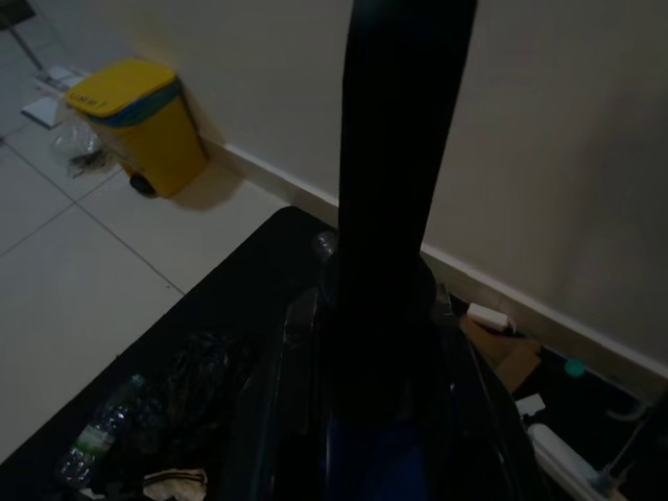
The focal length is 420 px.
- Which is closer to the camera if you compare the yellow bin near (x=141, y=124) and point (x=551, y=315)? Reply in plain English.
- Point (x=551, y=315), by the look of it.
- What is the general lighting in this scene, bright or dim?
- Dim
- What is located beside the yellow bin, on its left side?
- A clear plastic bag lies on the floor to the left of the yellow bin.
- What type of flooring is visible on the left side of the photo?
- Light-coloured tiles
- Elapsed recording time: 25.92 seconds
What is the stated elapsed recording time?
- The stated elapsed recording time is 25.92 seconds.
